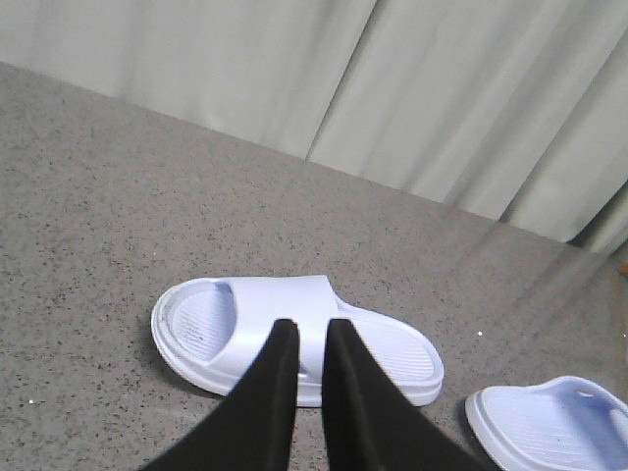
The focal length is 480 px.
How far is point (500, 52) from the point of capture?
673 millimetres

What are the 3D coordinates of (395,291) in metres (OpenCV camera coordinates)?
(0.086, 0.081, 0.514)

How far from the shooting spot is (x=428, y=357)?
40.2cm

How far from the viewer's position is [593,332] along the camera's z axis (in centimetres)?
65.9

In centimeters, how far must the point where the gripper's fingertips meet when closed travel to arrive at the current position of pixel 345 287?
36.4

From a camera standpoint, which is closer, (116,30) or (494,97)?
(116,30)

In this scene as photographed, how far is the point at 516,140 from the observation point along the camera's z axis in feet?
2.512

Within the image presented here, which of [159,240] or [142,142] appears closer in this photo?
[159,240]

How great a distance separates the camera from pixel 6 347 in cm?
27.8

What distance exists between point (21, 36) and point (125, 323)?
14.56 inches

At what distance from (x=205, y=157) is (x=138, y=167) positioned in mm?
93

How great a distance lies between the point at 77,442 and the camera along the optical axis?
255 mm

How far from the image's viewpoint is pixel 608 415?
429mm

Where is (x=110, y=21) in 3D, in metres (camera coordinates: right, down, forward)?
(-0.222, -0.212, 0.531)

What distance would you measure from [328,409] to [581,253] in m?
0.960

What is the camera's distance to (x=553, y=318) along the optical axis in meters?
0.638

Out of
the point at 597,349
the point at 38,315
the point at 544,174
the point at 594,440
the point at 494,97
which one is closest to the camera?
the point at 38,315

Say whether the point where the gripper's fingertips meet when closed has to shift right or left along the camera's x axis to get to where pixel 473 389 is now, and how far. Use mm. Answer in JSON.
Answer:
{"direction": "right", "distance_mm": 144}

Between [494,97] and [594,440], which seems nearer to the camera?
[594,440]

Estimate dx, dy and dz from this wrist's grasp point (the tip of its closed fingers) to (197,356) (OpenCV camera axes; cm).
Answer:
(-7.2, 5.4, 18.5)

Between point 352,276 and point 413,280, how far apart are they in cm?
9.1

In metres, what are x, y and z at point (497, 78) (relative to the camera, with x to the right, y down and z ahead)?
(0.257, -0.193, 0.682)

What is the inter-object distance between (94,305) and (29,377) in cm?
6.5

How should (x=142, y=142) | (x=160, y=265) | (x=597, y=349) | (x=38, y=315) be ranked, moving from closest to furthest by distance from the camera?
(x=38, y=315) → (x=160, y=265) → (x=142, y=142) → (x=597, y=349)

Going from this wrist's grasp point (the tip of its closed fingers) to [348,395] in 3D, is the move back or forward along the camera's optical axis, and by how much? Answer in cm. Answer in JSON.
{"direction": "back", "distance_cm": 3.6}

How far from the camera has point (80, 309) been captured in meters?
0.320

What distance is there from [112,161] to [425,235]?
1.332 feet
